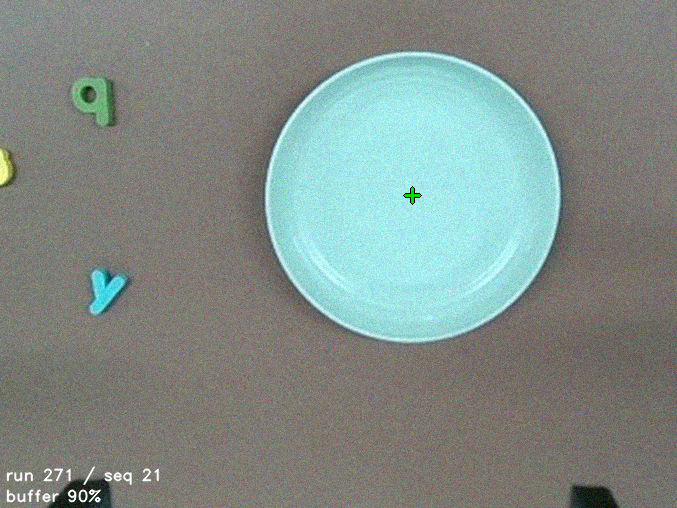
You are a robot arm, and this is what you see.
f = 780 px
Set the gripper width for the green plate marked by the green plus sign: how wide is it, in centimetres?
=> Close to 19.9 centimeters.
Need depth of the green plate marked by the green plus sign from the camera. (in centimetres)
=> 54.6 centimeters from the camera.
